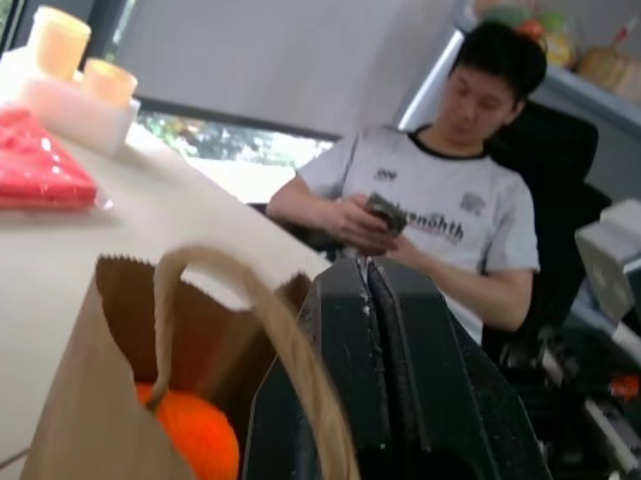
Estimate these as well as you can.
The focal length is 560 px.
Can you tell me whether the spot at pixel 74,368 or the spot at pixel 398,145 is closer to the camera?
In the depth comparison of the spot at pixel 74,368 and the spot at pixel 398,145, the closer one is the spot at pixel 74,368.
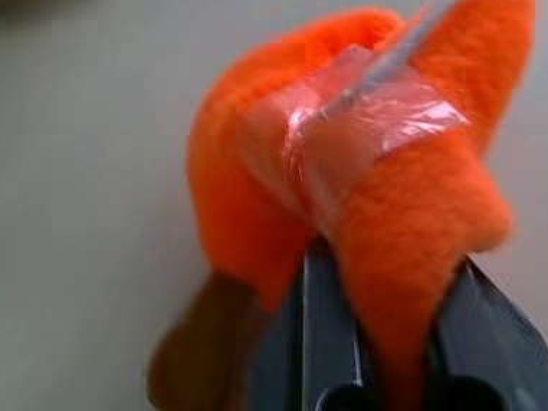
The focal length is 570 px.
Can you tell me whether the spot at pixel 426,359 or the spot at pixel 486,74 is closer to the camera?
In the depth comparison of the spot at pixel 426,359 and the spot at pixel 486,74, the closer one is the spot at pixel 426,359.
